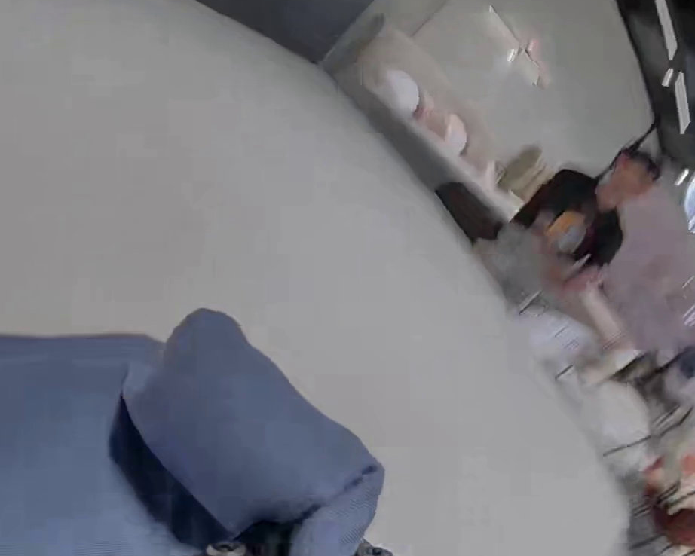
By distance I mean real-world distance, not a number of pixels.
Query: Tell me the distance between the point at (494, 61) and the point at (401, 218).
Result: About 3.478 metres apart.
Query: Check: the point at (583, 71) nearer than 7 metres to camera?
Result: yes
Query: Can you tell how far the point at (444, 133) is from the camera?
Result: About 2.998 metres from the camera.
Query: i need the depth for the point at (448, 291)
Result: About 0.553 metres from the camera.
Query: Length of the straight line joining the point at (444, 133) and the point at (583, 71)?
Result: 2.127 metres
Query: Which is nearer in depth, the point at (170, 13) or the point at (494, 61)?
Result: The point at (170, 13) is closer to the camera.
Query: Can you see whether the point at (228, 240) or the point at (401, 218) is farther from the camera?
Result: The point at (401, 218) is the farther one.
Query: Any idea how far the point at (228, 240) is from the point at (448, 291)?
Result: That's roughly 0.342 metres.
